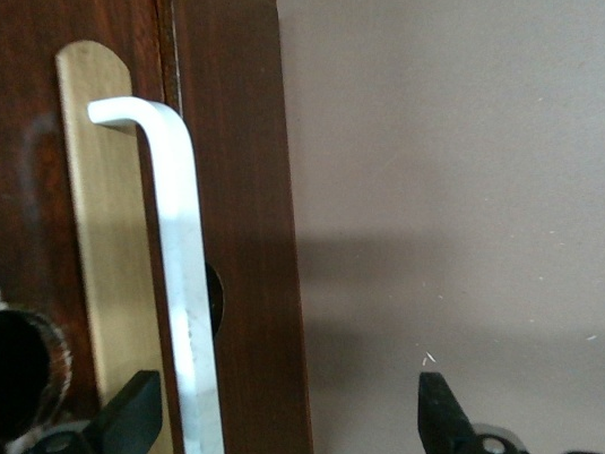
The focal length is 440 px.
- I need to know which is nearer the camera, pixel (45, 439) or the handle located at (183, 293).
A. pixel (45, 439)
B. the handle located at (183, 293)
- A.
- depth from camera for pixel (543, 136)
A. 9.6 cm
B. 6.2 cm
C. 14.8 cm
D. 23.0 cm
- D.
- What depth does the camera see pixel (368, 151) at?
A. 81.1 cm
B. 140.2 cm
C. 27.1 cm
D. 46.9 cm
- C.
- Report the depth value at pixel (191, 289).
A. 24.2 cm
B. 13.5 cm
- B.
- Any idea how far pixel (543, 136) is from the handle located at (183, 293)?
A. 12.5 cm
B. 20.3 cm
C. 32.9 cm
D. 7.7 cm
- B.
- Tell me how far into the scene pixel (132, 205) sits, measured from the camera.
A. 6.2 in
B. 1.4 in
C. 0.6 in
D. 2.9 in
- A.
